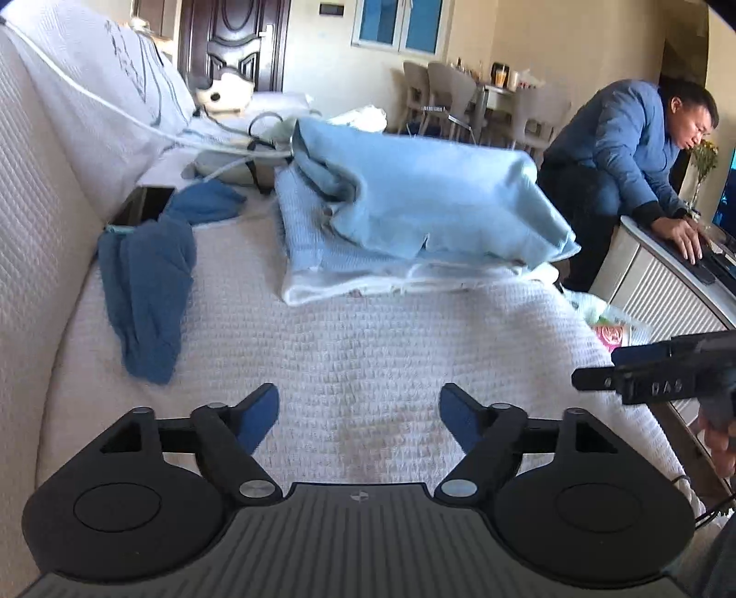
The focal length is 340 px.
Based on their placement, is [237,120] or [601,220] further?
[237,120]

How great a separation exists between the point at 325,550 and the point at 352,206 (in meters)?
0.23

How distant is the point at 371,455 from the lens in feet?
0.73

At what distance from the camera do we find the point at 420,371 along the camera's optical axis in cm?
27.7

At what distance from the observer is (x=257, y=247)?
1.235ft

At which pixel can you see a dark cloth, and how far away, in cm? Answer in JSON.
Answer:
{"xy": [147, 285], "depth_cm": 26.1}

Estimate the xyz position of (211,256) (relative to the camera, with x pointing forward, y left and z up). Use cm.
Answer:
(35.4, 16.0, 5.6)

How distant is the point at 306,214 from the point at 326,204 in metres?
0.02

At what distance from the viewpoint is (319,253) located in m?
0.29

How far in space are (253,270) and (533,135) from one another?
8.454ft

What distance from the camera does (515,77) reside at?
1.97 m

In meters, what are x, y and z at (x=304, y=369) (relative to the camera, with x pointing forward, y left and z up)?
(0.268, 0.042, -0.049)

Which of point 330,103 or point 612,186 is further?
point 330,103

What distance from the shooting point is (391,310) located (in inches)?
12.51

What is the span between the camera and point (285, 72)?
2.60m

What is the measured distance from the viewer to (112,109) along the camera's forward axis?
0.41 metres

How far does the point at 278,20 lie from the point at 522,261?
3.36 metres

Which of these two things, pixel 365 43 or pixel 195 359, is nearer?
pixel 195 359
